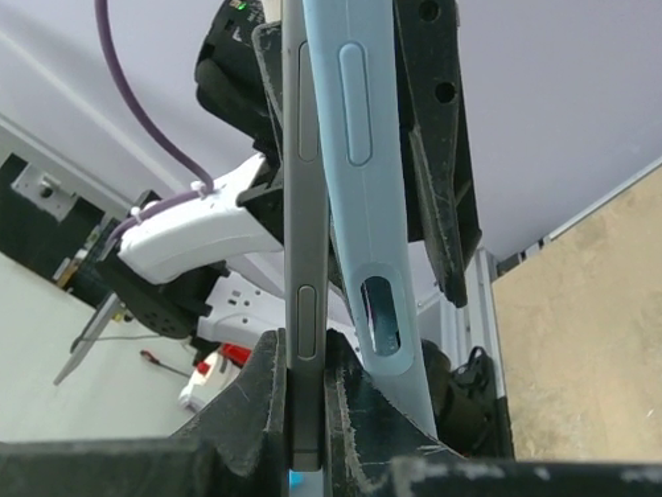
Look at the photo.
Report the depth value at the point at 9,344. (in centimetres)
259.1 cm.

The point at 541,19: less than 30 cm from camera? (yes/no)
No.

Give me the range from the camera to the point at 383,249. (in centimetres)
9.7 cm.

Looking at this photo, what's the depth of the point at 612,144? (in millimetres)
722 mm.

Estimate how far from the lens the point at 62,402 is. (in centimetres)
257.7 cm.

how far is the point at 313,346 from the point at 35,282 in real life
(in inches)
125.6 in.

